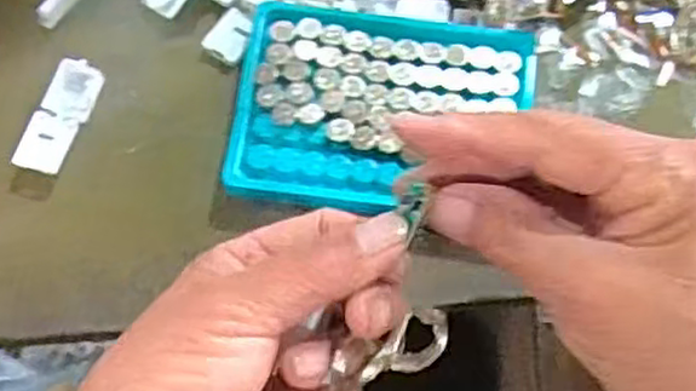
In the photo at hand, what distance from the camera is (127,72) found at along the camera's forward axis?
0.403m

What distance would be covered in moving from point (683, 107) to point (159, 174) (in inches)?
9.74

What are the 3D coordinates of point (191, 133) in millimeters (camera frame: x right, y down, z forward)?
(-73, -29, 398)

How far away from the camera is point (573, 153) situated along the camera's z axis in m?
0.238

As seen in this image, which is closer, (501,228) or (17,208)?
(501,228)

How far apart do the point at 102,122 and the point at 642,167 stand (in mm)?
253

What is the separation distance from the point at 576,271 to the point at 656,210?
28mm

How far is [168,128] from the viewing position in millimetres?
397

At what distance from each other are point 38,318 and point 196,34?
15.0cm

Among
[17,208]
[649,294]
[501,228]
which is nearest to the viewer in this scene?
[649,294]

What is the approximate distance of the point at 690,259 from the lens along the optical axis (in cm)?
22.7

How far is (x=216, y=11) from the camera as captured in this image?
16.17 inches

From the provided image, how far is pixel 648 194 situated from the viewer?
0.754 ft

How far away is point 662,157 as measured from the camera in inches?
9.12

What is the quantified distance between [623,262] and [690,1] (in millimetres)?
229

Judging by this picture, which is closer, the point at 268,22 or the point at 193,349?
the point at 193,349

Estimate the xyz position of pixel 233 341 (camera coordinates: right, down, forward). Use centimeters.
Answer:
(-3.3, 4.2, 24.7)

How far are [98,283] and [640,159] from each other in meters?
0.240

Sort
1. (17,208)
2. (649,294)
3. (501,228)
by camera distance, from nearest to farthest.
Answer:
(649,294) < (501,228) < (17,208)

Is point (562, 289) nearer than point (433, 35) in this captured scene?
Yes

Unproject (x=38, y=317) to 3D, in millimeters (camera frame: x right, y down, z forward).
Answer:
(-133, 53, 368)

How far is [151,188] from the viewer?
0.388m

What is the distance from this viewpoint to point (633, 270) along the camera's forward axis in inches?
9.14
